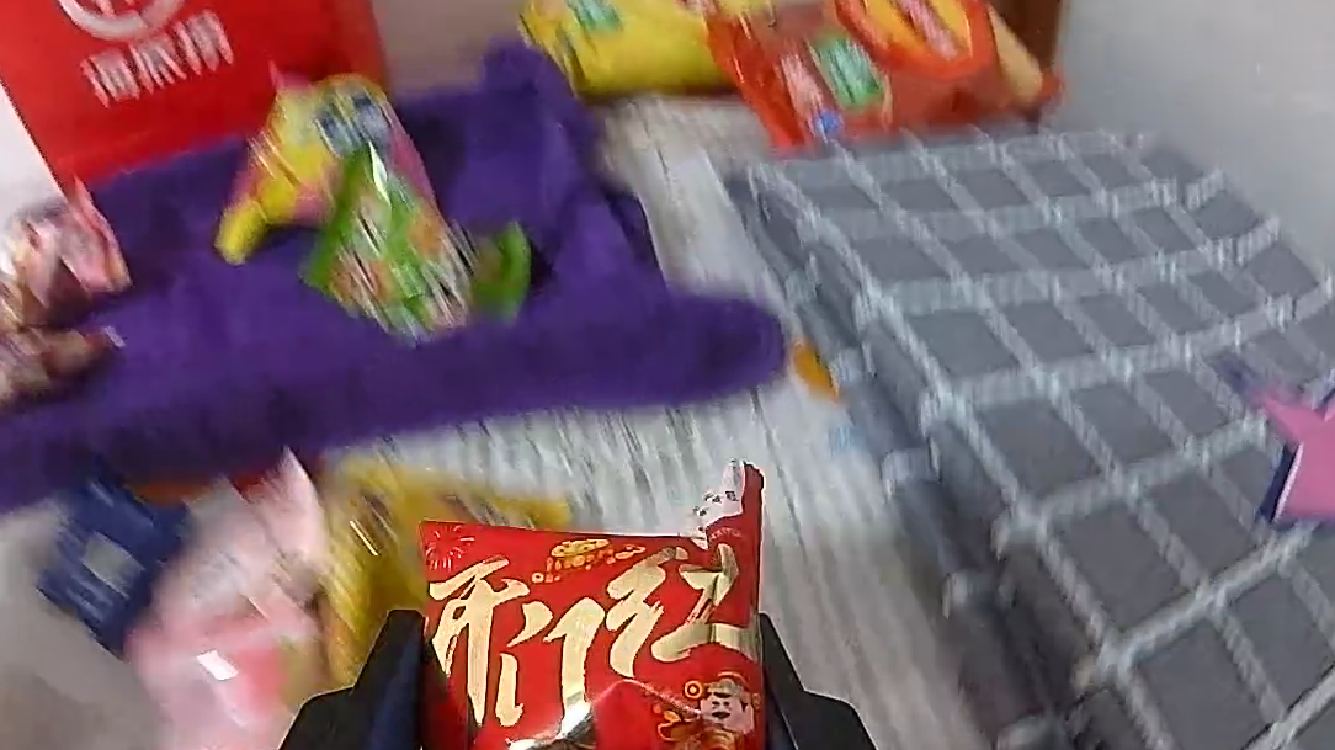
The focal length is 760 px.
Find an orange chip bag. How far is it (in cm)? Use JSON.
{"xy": [903, 52], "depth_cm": 33.1}
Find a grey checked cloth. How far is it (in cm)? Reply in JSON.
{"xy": [1032, 314], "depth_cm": 22.5}
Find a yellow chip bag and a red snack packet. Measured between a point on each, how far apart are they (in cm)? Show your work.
Yellow chip bag: at (636, 30), depth ≈ 37.9 cm
Red snack packet: at (588, 664), depth ≈ 9.2 cm
Difference in the image plane ≈ 25.8 cm
Depth difference = 37.9 - 9.2 = 28.7 cm
Total distance = sqrt(difference in the image plane^2 + depth difference^2) = sqrt(25.8^2 + 28.7^2) = 38.6 cm
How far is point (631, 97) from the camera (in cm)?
40.9
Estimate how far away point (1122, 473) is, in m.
0.178
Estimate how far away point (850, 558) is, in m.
0.207
